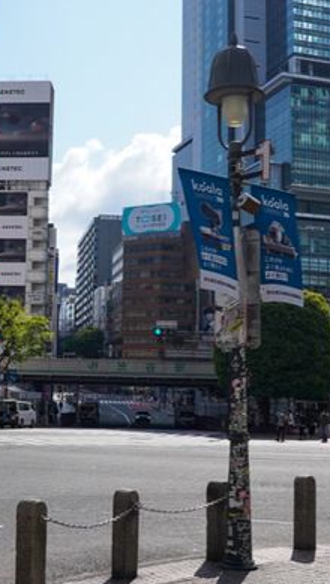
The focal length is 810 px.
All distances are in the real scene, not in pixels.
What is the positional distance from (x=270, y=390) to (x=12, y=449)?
126 feet

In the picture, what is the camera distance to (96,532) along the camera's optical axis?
507 inches

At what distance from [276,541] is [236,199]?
19.1 feet

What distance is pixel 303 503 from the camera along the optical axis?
1118cm

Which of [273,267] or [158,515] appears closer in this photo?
[273,267]

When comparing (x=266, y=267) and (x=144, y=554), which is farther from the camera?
(x=144, y=554)

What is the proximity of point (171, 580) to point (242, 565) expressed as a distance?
37.8 inches

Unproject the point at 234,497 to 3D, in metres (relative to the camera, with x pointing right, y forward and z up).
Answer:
(0.84, 9.78, -2.52)

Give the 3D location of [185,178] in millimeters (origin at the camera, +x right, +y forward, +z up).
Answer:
(200, 8492, 1166)

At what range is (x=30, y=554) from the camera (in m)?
8.09

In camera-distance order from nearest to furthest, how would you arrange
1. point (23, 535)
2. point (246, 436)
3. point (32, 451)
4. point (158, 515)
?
point (23, 535)
point (246, 436)
point (158, 515)
point (32, 451)

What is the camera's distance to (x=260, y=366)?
6672 cm

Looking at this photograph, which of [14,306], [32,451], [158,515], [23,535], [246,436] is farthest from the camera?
[14,306]

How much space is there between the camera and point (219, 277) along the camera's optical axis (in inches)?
356

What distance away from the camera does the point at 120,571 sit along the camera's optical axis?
934cm

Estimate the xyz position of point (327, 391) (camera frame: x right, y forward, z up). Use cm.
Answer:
(1352, 6843, -842)

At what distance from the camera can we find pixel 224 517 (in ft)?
34.7

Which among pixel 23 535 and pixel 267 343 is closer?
pixel 23 535

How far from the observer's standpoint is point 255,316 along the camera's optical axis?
9426 mm

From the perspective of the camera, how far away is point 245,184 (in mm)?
9455

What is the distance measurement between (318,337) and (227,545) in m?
59.4

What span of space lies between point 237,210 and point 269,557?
4693 millimetres

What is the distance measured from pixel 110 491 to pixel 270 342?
50.9 metres
